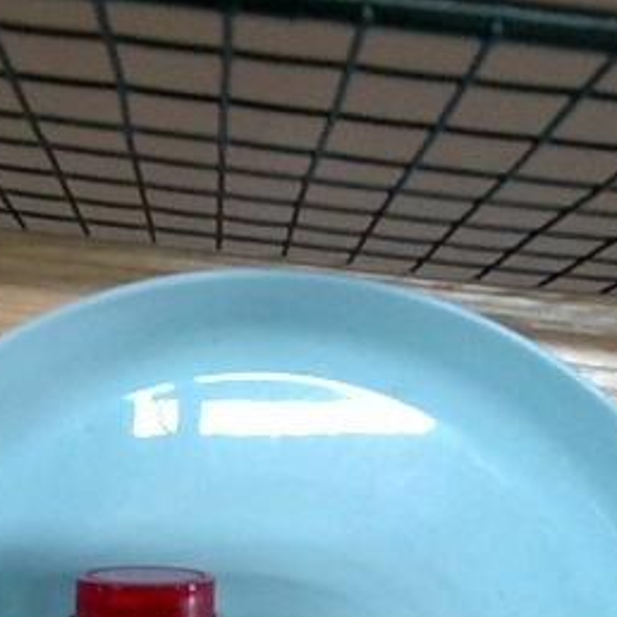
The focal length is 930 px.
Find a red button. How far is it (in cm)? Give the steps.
Pixel: (123, 599)
Edges: (77, 600), (214, 600)
Size in pixels = 214 − 77 = 137 px
Physical size ≈ 2.2 cm
Distance = focal length × physical size ÷ size in pixels = 930 × 2.2 ÷ 137 = 14.9 cm
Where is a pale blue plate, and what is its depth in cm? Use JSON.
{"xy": [493, 608], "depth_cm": 17.7}
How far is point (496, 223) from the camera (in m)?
0.17
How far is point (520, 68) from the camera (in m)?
0.14
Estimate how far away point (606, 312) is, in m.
0.19
